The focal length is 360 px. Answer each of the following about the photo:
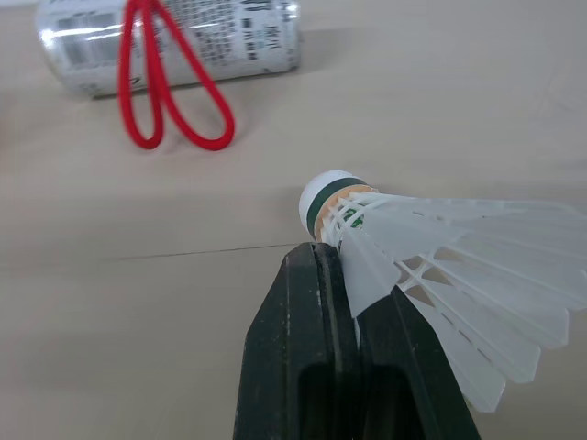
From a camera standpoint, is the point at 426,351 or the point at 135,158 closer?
the point at 426,351

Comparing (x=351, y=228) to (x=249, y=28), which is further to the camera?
(x=249, y=28)

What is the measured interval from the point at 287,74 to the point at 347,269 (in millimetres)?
168

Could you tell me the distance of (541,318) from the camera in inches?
3.65

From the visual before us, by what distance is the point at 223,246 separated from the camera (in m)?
0.126

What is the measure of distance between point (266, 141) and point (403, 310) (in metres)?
0.121

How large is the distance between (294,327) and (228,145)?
12.5 cm

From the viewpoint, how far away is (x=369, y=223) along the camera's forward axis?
94 mm

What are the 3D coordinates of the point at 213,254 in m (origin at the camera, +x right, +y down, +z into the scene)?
(-0.028, 0.012, 0.125)

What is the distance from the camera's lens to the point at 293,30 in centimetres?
19.6

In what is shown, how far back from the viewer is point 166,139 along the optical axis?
0.583 feet

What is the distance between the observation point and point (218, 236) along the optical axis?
0.130m

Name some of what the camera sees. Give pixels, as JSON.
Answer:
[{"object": "silver can", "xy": [170, 43]}, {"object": "white shuttlecock", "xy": [440, 247]}]

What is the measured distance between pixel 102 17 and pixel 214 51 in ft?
0.204

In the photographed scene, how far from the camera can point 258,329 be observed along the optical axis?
2.51 inches

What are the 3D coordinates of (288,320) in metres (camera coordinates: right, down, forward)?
(-0.001, 0.017, 0.063)

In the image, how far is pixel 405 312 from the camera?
0.067 meters

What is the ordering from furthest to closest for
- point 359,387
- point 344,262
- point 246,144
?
1. point 246,144
2. point 344,262
3. point 359,387
